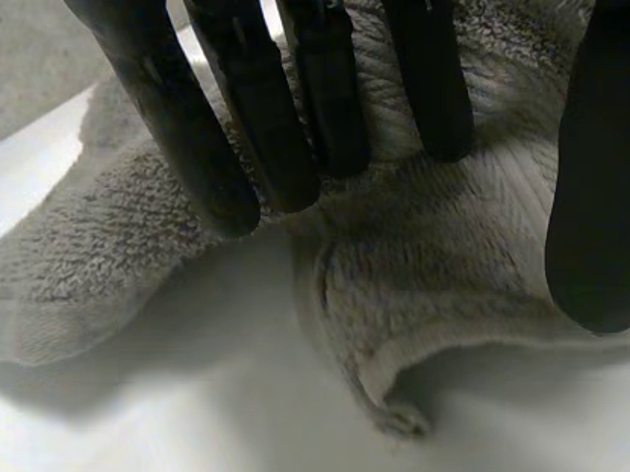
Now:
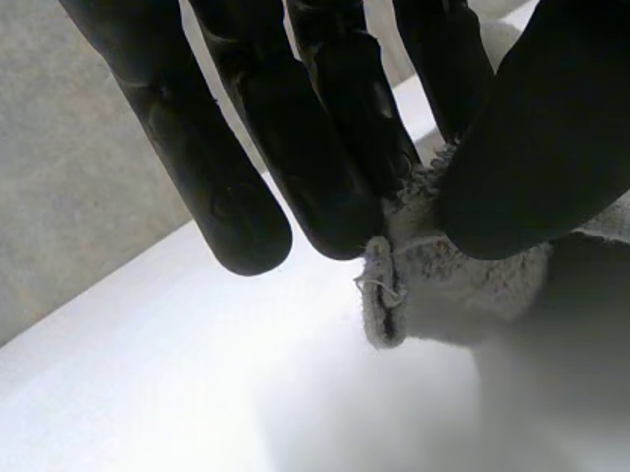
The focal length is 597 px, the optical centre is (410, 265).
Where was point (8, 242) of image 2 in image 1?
out of view
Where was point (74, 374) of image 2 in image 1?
out of view
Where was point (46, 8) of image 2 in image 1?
out of view
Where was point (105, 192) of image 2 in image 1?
out of view
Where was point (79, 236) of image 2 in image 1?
out of view
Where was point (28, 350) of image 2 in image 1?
out of view
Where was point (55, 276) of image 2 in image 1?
out of view
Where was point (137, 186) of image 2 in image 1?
out of view
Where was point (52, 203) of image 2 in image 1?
out of view
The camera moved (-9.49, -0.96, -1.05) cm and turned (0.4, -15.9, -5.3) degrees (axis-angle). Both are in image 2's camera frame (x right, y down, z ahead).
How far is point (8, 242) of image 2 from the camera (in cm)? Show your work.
Match in image 1: out of view, so can't triangulate
Depth ≈ 58.7 cm
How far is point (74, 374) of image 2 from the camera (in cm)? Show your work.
Match in image 1: out of view, so can't triangulate
Depth ≈ 45.5 cm
